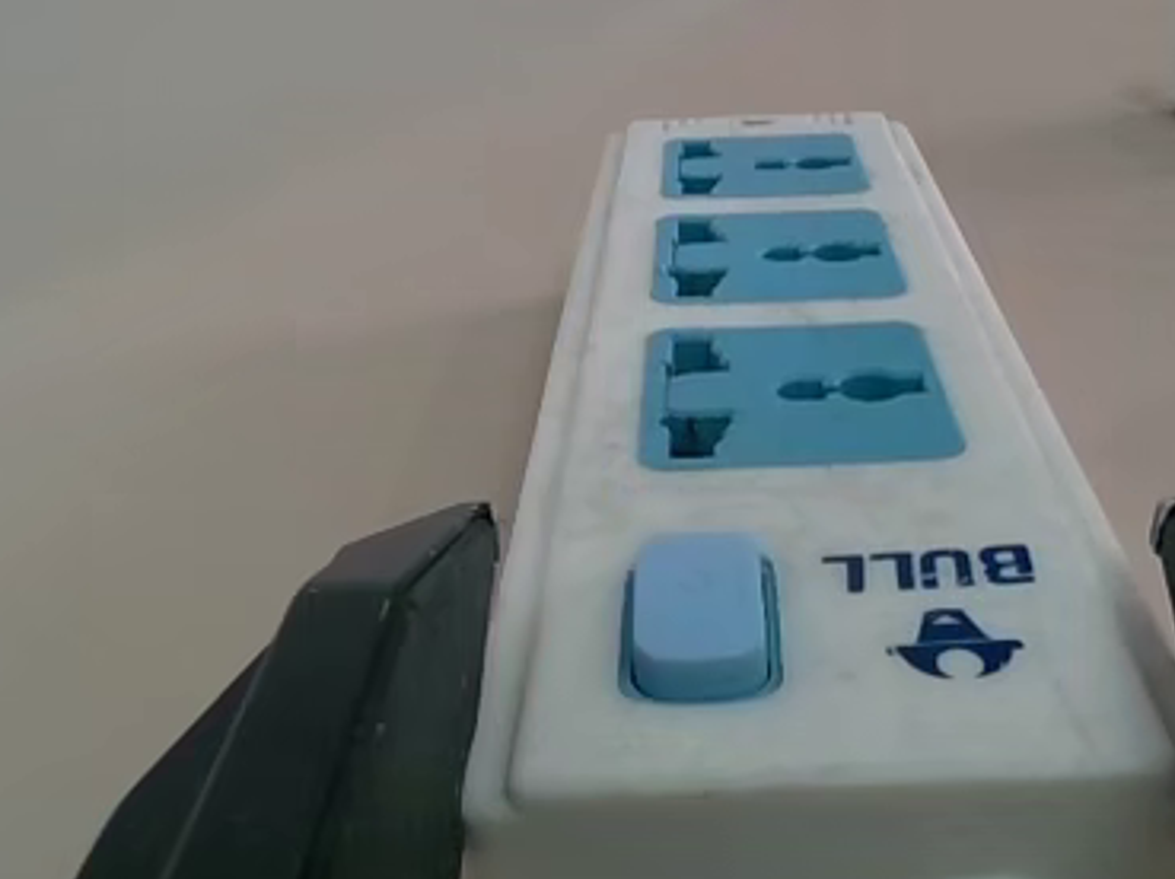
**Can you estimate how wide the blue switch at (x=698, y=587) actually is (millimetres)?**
11 mm, roughly.

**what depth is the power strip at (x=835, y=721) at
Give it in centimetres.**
The depth is 9.1 cm.

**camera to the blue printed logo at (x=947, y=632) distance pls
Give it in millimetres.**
Around 99 mm.

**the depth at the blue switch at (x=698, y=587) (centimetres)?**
Estimated at 10.0 cm.

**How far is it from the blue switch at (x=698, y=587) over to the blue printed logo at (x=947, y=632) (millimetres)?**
Estimated: 20 mm.

